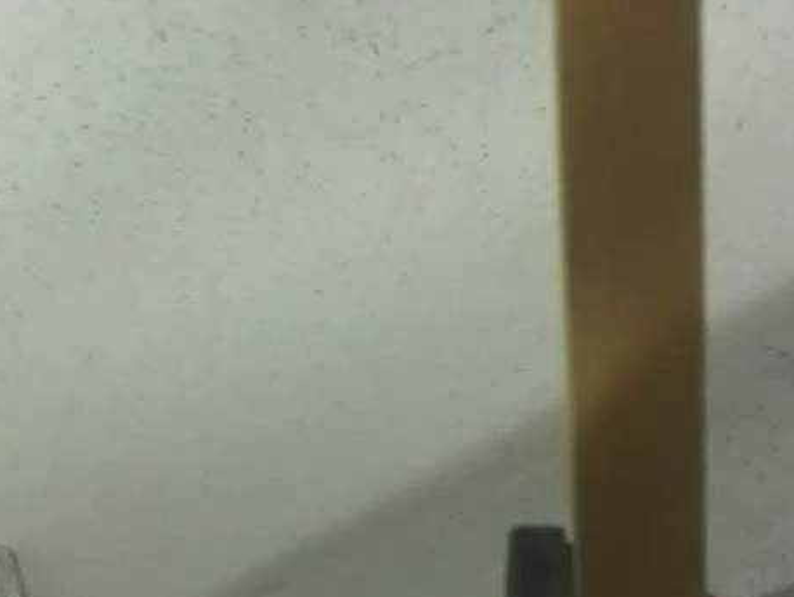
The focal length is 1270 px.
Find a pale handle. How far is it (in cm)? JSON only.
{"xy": [633, 167], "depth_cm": 11.1}
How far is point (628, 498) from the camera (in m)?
0.121
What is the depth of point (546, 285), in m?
0.467
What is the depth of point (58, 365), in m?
0.463
